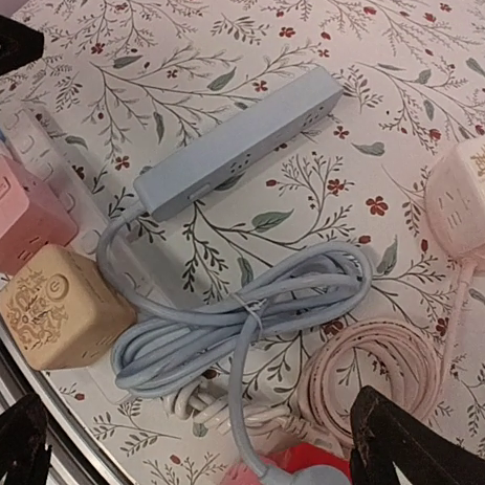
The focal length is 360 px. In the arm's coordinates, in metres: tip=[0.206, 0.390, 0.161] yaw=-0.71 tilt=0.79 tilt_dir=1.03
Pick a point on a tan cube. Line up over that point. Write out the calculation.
Tan cube: pixel (62, 307)
Spot straight below the gripper: (226, 387)
Offset right in the image: about -0.082 m
Offset up in the image: about 0.042 m
Image right, in the arm's axes = (cos(yaw), sin(yaw)) = (cos(-0.71), sin(-0.71)) = (0.758, -0.652)
Image up, in the arm's axes = (-sin(yaw), cos(yaw)) = (0.652, 0.758)
Move = offset right * image right + offset up * image up = -0.082 * (0.758, -0.652) + 0.042 * (0.652, 0.758) = (-0.035, 0.085) m
Goal = tip + move = (0.206, 0.390) + (-0.035, 0.085) = (0.171, 0.475) m
Distance to move = sqrt((-0.035)^2 + 0.085^2) = 0.092 m
Lined up already (within 0.02 m)? 0.092 >= 0.02, so no
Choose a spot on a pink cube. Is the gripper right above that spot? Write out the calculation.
Pink cube: pixel (8, 213)
Spot straight below the gripper: (226, 387)
Offset right in the image: about -0.127 m
Offset up in the image: about 0.099 m
Image right, in the arm's axes = (cos(yaw), sin(yaw)) = (cos(-0.71), sin(-0.71)) = (0.758, -0.652)
Image up, in the arm's axes = (-sin(yaw), cos(yaw)) = (0.652, 0.758)
Move = offset right * image right + offset up * image up = -0.127 * (0.758, -0.652) + 0.099 * (0.652, 0.758) = (-0.032, 0.158) m
Goal = tip + move = (0.206, 0.390) + (-0.032, 0.158) = (0.174, 0.548) m
Distance to move = sqrt((-0.032)^2 + 0.158^2) = 0.161 m
Lined up (within 0.02 m)? 0.161 >= 0.02, so no
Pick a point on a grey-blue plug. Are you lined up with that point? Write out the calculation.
Grey-blue plug: pixel (310, 469)
Spot straight below the gripper: (226, 387)
Offset right in the image: about 0.042 m
Offset up in the image: about -0.044 m
Image right, in the arm's axes = (cos(yaw), sin(yaw)) = (cos(-0.71), sin(-0.71)) = (0.758, -0.652)
Image up, in the arm's axes = (-sin(yaw), cos(yaw)) = (0.652, 0.758)
Move = offset right * image right + offset up * image up = 0.042 * (0.758, -0.652) + (-0.044) * (0.652, 0.758) = (0.003, -0.061) m
Goal = tip + move = (0.206, 0.390) + (0.003, -0.061) = (0.209, 0.329) m
Distance to move = sqrt(0.003^2 + (-0.061)^2) = 0.061 m
Lined up (within 0.02 m)? 0.061 >= 0.02, so no
